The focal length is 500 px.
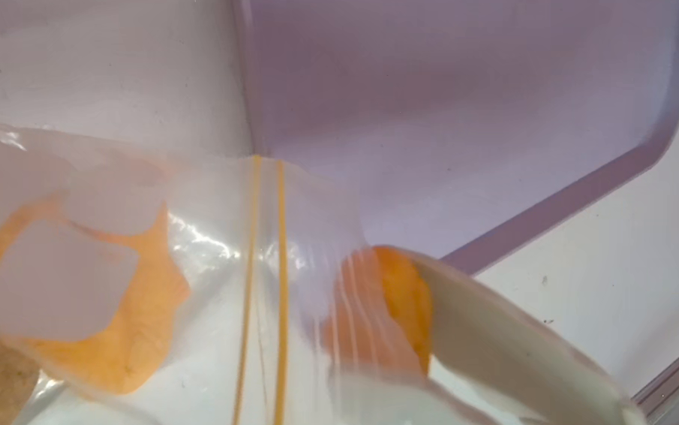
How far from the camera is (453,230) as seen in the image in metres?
0.272

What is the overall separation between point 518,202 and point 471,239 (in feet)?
0.129

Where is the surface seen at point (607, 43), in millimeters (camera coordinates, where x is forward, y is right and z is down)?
(316, 142, -86)

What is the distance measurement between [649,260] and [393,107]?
1.098 ft

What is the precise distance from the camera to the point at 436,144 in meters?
0.245

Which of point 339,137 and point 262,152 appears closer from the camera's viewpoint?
point 262,152

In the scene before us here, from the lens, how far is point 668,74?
375mm

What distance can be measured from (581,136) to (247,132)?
0.745 feet

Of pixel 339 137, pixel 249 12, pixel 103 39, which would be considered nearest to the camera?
pixel 103 39

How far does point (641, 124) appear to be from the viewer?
1.226 ft

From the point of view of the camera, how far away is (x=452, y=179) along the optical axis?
0.259 metres

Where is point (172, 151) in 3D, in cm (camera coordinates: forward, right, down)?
(15.8, -5.5, -1.9)

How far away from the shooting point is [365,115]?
0.211 m

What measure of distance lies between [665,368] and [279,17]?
0.565 m

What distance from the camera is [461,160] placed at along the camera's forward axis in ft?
0.854

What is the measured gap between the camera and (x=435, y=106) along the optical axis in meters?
0.238

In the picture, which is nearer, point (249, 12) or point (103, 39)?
point (103, 39)

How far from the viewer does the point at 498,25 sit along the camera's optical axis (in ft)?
0.822

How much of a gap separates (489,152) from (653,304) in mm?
311

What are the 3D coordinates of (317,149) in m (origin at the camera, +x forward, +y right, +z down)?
(0.199, -0.010, -0.023)

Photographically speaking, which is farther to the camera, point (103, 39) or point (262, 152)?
point (262, 152)

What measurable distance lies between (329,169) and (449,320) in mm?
81

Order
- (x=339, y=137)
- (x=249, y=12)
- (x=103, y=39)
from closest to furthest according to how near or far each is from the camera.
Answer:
1. (x=103, y=39)
2. (x=249, y=12)
3. (x=339, y=137)
